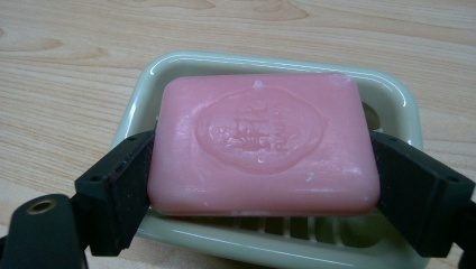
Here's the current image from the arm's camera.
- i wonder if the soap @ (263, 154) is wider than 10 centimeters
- No.
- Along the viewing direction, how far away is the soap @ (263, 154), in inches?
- 3 inches.
